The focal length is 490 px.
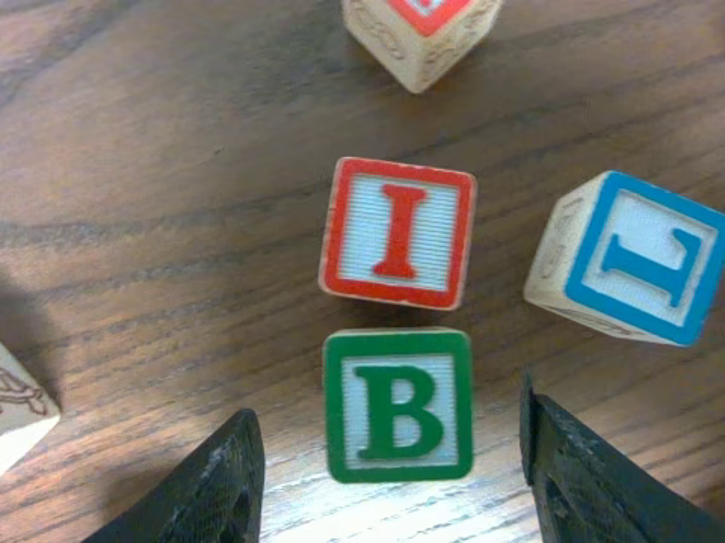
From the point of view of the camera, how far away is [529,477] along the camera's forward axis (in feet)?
0.31

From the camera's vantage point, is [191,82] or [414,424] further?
[191,82]

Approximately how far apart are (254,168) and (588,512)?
0.11m

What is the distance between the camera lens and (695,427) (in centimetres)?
12.6

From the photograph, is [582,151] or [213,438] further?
[582,151]

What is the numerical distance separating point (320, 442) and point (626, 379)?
83 mm

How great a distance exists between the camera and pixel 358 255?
0.10 metres

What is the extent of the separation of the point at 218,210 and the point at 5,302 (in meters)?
0.06

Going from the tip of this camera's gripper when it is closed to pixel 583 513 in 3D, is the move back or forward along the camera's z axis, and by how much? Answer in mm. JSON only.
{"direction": "back", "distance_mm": 25}

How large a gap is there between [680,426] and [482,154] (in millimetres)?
90

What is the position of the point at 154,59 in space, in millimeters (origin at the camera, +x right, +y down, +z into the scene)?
(-59, -60, 140)

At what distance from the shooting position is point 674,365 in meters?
0.13

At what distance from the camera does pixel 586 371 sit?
5.07 inches

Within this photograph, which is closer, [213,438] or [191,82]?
[213,438]

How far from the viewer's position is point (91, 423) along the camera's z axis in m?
0.13

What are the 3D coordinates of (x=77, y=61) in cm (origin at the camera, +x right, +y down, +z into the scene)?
(-8.0, -6.0, 14.0)

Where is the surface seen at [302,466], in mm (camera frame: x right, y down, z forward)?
(-16, 51, 130)

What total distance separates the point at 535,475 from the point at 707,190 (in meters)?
0.10

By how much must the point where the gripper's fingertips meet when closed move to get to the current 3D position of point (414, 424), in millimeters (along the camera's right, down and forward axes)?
(7, -3, 4)

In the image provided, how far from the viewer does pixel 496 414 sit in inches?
5.07

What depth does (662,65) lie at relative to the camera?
0.440 feet

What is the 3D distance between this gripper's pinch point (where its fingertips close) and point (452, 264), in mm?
40

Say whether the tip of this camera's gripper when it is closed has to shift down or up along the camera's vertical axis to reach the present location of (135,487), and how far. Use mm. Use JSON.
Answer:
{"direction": "down", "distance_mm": 23}

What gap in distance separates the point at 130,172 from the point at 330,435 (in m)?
0.09

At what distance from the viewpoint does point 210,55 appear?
0.14m
